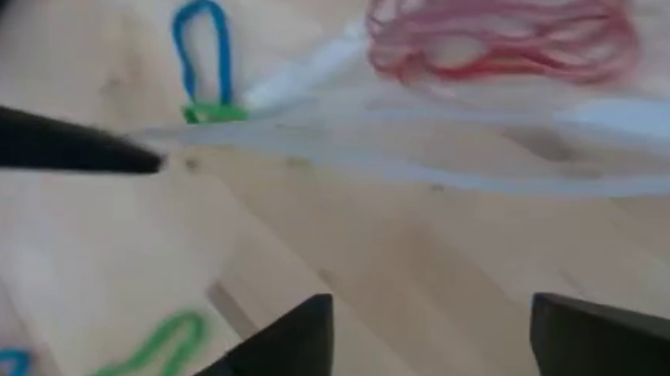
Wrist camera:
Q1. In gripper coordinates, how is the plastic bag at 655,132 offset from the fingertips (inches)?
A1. right 3.1; up 1.1; forward 2.7

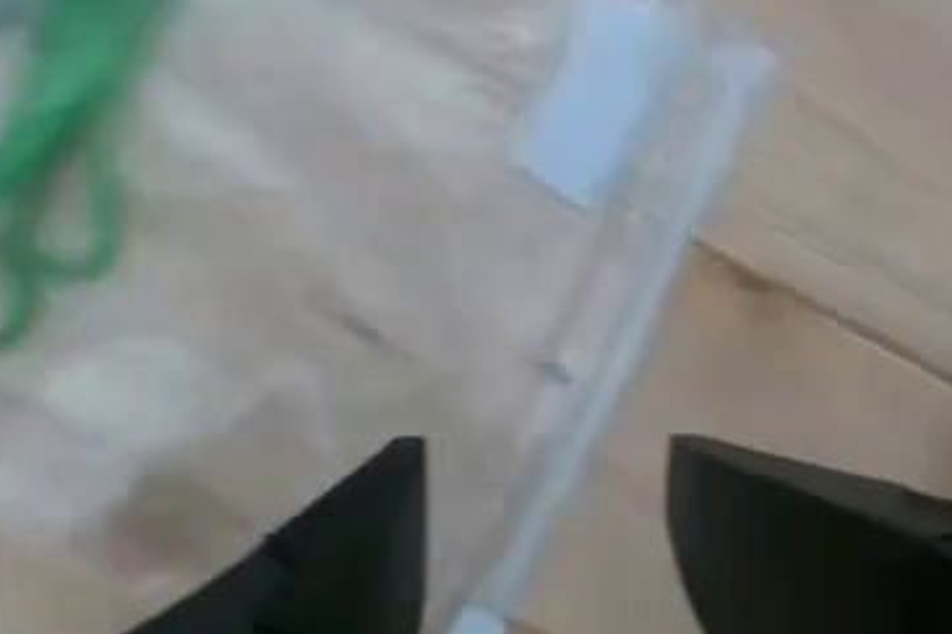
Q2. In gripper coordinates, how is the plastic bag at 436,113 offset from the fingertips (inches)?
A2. left 0.7; up 1.4; forward 3.0

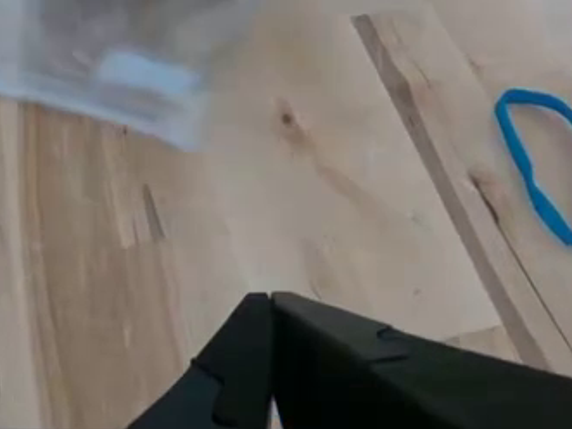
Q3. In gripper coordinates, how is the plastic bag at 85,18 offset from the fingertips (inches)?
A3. left 3.0; up 2.0; forward 8.2

